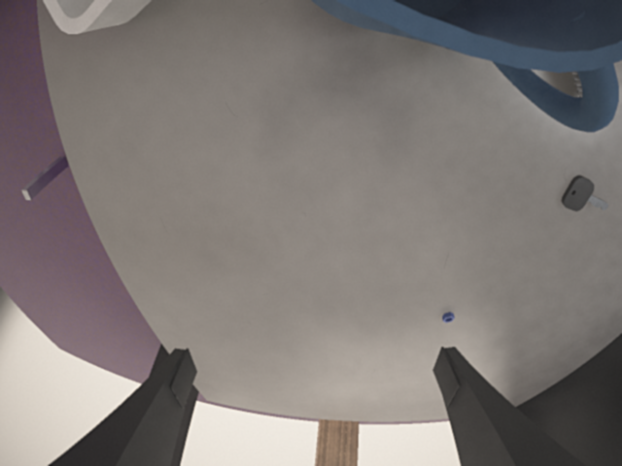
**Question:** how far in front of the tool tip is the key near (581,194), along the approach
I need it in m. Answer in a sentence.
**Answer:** The gripper's remaining advance to be level with the key near (581,194) is 0.054 m.

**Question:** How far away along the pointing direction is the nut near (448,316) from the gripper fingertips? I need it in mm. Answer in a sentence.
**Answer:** The approach-axis offset between the TCP and the nut near (448,316) is 100 mm.

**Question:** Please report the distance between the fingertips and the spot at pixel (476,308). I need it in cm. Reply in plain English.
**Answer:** Straight-line range from the fingertips to the spot at pixel (476,308): 18.4 cm.

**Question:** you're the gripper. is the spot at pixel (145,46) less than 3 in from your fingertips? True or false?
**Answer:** false

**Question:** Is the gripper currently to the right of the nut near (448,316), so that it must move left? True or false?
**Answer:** false

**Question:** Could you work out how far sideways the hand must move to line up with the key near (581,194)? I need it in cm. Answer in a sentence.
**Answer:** The sideways correction needed to align the end effector with the key near (581,194) is 17.8 cm to the right.

